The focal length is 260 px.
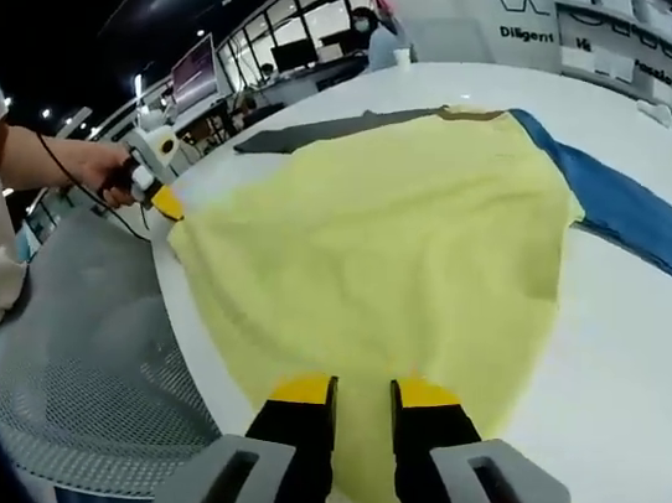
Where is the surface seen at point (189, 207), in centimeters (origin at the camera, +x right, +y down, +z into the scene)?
(-25.1, -7.5, 39.2)

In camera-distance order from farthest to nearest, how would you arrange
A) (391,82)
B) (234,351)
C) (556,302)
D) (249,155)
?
(391,82) > (249,155) > (234,351) > (556,302)

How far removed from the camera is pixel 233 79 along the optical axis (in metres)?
4.990

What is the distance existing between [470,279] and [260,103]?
10.171 feet

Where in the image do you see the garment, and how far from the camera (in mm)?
[393, 233], 186 mm

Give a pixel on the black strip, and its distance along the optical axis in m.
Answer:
(319, 131), 0.424 m

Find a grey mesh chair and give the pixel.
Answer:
(83,369)

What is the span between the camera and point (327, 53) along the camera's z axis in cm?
213.6

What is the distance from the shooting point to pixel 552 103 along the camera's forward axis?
312mm

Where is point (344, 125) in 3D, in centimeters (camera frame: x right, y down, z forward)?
(1.1, -21.4, 40.9)

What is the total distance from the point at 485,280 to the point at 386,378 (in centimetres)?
8.0

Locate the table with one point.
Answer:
(641, 357)

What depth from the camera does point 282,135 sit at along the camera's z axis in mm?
484

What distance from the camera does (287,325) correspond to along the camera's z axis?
0.162 metres

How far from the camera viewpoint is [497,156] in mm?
215

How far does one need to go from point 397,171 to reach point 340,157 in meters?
0.089

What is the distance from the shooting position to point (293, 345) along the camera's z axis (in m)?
0.151

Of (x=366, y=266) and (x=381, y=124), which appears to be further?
(x=381, y=124)

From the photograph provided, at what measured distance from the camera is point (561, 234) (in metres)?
0.129

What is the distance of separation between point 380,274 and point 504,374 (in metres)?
0.097

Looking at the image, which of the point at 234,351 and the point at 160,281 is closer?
the point at 234,351
